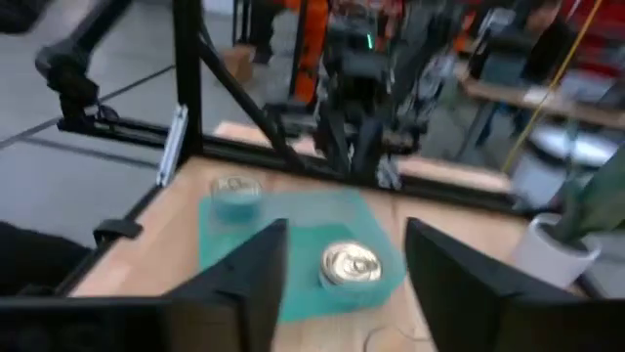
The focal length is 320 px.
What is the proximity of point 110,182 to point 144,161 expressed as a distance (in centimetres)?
24.9

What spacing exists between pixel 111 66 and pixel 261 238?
12.062ft

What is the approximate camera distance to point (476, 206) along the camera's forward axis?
2.241 ft

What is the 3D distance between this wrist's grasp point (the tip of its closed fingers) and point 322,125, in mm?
304

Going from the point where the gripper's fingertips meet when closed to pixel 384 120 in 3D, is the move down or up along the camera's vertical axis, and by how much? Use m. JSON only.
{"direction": "up", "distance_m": 0.092}

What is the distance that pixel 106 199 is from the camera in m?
1.60

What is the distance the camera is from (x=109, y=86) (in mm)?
2662

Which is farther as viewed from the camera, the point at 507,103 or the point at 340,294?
the point at 507,103

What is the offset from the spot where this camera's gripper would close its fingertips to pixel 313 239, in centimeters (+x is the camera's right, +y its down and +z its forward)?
(-1.2, 8.0, 40.8)

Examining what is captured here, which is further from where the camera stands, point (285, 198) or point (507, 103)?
point (507, 103)

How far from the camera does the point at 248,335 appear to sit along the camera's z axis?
65mm

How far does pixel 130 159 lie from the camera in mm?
1911

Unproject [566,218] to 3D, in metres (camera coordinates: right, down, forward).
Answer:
(0.381, 0.061, 0.477)

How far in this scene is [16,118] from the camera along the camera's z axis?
2.02 metres

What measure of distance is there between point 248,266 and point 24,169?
7.172 ft

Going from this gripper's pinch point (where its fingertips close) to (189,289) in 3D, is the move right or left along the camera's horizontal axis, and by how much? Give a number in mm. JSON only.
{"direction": "left", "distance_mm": 35}

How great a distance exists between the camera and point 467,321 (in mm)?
69

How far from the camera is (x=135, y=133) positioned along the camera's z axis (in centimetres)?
64.8

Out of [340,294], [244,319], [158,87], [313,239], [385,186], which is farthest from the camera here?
[158,87]

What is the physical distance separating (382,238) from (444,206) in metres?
0.27

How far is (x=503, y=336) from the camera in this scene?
0.06 meters

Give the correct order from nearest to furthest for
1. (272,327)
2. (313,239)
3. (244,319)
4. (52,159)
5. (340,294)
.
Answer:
1. (244,319)
2. (272,327)
3. (340,294)
4. (313,239)
5. (52,159)

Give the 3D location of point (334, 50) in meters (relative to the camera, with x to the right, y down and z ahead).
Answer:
(0.026, -0.169, 0.422)

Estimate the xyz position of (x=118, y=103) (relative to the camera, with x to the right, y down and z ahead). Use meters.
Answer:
(-1.523, -0.582, 2.457)

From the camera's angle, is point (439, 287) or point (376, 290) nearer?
point (439, 287)

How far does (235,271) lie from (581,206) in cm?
55.1

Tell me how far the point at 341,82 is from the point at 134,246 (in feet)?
1.17
